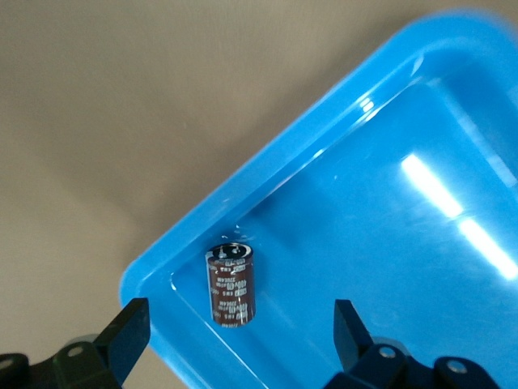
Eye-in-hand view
The true width of the brown electrolytic capacitor is 2.6 cm.
In the real world, the longest dimension of the brown electrolytic capacitor is about 4.9 cm.
The tray @ [388, 243] and the brown electrolytic capacitor @ [231, 284] sit about 9.8 cm from each other.
